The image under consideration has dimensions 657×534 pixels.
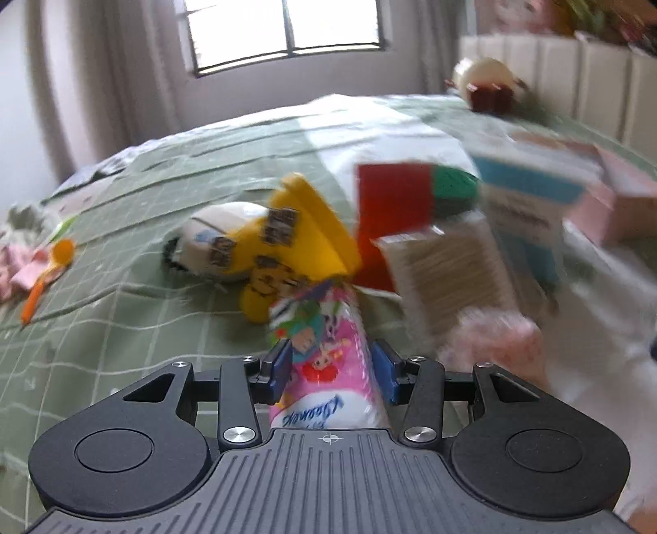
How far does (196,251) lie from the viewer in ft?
0.78

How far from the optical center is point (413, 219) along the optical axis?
207mm

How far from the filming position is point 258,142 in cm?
66.2

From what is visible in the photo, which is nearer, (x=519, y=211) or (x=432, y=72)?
(x=519, y=211)

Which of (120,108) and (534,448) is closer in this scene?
(534,448)

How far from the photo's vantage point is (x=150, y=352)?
197mm

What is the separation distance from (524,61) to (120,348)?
1.28 m

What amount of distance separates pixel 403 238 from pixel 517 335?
3.44 inches

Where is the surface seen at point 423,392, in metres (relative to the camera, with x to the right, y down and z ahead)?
(0.026, 0.034, 0.078)

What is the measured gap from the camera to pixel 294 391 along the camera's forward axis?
12.8cm

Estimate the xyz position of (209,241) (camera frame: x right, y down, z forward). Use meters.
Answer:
(-0.098, -0.024, 0.234)

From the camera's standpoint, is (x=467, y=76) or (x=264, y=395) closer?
(x=264, y=395)

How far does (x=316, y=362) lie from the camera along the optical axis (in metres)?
0.14

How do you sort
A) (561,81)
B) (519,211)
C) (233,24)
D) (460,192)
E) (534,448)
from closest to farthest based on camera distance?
(534,448) < (519,211) < (460,192) < (561,81) < (233,24)

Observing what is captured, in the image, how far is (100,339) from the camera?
20.2 centimetres

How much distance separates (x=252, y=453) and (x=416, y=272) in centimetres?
14.2

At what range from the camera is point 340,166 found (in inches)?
17.86

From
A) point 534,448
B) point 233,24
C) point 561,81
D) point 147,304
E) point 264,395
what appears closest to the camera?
point 534,448

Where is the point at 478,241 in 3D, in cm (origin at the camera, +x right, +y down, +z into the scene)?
(8.7, -1.7, 16.5)

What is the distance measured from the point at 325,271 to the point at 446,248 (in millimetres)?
79

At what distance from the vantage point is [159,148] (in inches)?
32.35

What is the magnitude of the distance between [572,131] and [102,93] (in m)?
2.47

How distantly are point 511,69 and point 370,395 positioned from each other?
1.25 m
